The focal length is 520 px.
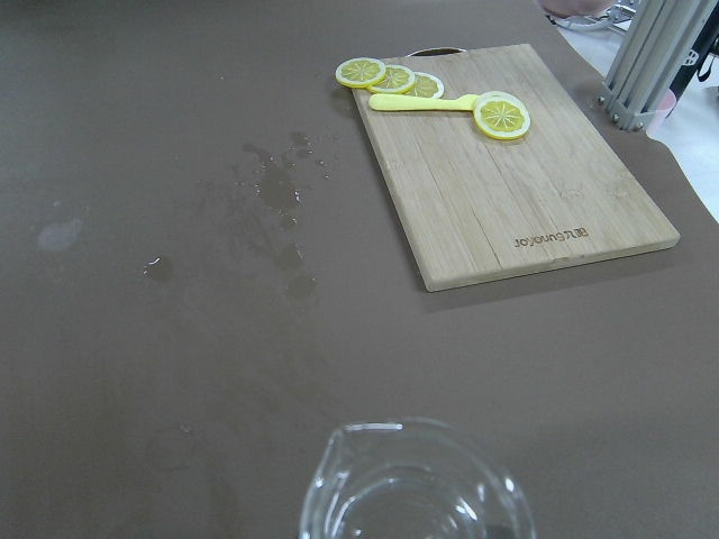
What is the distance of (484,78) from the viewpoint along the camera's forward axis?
1.998 ft

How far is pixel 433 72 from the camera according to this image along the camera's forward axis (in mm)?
612

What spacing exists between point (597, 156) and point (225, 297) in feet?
1.290

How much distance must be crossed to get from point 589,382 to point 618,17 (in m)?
0.700

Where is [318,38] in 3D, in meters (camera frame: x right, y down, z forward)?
(-0.056, -0.301, 0.682)

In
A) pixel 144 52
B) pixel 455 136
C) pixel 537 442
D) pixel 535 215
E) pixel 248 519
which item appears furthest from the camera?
pixel 144 52

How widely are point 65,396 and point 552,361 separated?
1.199 ft

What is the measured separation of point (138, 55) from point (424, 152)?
0.388m

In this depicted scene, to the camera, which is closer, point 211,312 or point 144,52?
point 211,312

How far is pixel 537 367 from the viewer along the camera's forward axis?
1.322 ft

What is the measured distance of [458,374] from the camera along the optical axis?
397 millimetres

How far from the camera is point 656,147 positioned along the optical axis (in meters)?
0.558

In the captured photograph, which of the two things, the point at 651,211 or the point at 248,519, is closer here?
the point at 248,519

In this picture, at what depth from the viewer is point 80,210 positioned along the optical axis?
0.485 meters

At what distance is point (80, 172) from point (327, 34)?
0.363m

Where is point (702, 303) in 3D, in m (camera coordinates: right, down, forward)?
(0.293, 0.031, 0.444)

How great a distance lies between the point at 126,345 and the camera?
40.2 cm

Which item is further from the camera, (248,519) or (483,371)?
(483,371)

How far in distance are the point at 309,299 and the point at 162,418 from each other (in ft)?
0.468

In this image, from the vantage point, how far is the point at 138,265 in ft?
1.472

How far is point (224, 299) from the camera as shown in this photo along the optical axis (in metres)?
0.431

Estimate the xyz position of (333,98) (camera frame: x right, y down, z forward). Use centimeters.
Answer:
(-3.2, -19.7, 60.4)

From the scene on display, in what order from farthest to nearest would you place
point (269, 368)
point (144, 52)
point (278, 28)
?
1. point (278, 28)
2. point (144, 52)
3. point (269, 368)
